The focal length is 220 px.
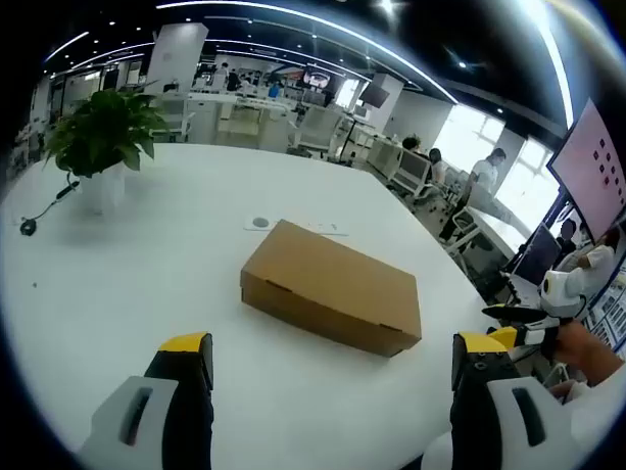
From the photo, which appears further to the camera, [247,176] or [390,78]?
[390,78]

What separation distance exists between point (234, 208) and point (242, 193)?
0.09 metres

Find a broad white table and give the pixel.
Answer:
(143, 280)

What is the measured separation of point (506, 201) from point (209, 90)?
7.49m

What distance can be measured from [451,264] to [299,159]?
2.710 feet

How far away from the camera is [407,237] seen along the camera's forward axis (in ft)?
2.40

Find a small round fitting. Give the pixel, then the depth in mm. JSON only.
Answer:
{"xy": [260, 223], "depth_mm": 541}

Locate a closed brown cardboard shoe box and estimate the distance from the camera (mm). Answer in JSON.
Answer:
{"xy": [332, 288], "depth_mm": 318}

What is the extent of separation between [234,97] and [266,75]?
3.06 m

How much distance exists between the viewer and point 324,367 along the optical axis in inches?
11.80

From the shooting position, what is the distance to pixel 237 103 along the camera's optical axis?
2.50 metres

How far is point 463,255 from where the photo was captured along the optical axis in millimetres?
2237

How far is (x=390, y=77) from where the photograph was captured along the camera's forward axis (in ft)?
16.39

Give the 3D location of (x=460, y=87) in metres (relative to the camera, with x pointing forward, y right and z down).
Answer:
(3.358, 3.443, -3.646)

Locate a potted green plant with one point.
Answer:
(102, 136)

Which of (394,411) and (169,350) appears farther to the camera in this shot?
(394,411)

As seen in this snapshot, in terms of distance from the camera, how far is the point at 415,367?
12.97 inches

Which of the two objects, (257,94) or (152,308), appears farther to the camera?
(257,94)

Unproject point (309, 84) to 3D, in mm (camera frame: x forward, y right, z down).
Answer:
(2819, -95, -2391)

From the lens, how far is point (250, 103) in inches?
102.60

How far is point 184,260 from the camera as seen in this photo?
37.6 centimetres
